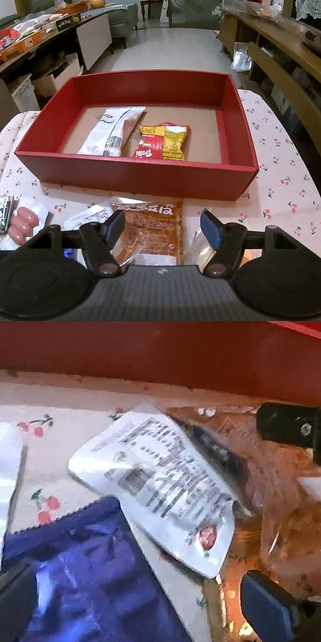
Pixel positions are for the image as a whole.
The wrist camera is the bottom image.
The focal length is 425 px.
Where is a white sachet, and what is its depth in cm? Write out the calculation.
Position in the image: (159, 490)
Edge pixels: (102, 431), (231, 537)
Span in pixels = √((231 − 102)² + (537 − 431)²) = 167 px
True span ≈ 8.6 cm
Distance = focal length × true span ÷ span in pixels = 425 × 8.6 ÷ 167 = 21.9 cm
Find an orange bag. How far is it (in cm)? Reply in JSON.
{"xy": [306, 529], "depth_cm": 21.3}
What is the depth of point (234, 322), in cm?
20.2
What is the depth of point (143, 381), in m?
0.24
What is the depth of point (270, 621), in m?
0.12
